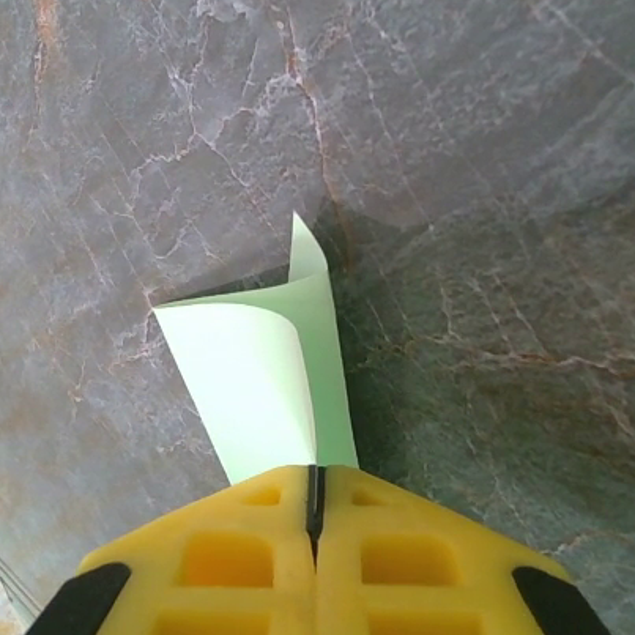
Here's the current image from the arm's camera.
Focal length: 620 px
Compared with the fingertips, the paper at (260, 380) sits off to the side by 1.3 cm to the left.
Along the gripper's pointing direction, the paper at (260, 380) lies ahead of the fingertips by 3.9 cm.
